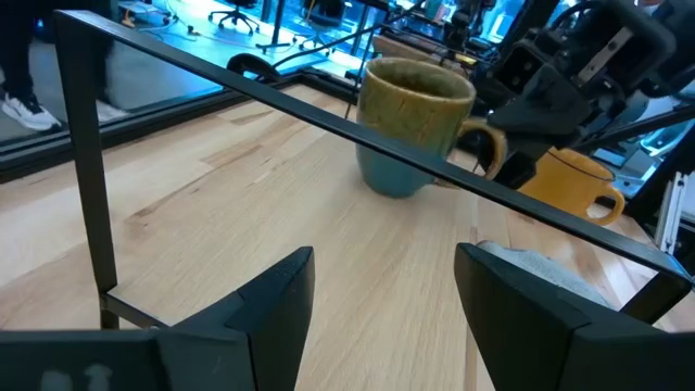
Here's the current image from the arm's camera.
[request] How much distance separates the camera from the spot at (559, 268)?
[A] 10.4cm
[B] 41.8cm
[C] 20.8cm
[D] 83.9cm
[reply] [B] 41.8cm
[request] Give me the range from the camera to the spot at (387, 290).
[A] 6.7cm
[B] 14.3cm
[C] 30.5cm
[D] 3.2cm
[reply] [C] 30.5cm
[request] Estimate how far from the lens the spot at (422, 104) is.
[A] 68.9cm
[B] 28.8cm
[C] 44.6cm
[reply] [B] 28.8cm
[request] How far does the spot at (337, 112) lie from the point of view of this shot?
[A] 250.8cm
[B] 130.7cm
[C] 68.1cm
[reply] [C] 68.1cm
[request] How far would I have to move to get from the spot at (507, 289) to the spot at (559, 268) in a straight line?
[A] 40.9cm
[B] 63.4cm
[reply] [A] 40.9cm
[request] how far away is the spot at (468, 124) from the spot at (57, 167)
[A] 9.9cm
[B] 36.5cm
[C] 15.3cm
[D] 23.6cm
[reply] [B] 36.5cm
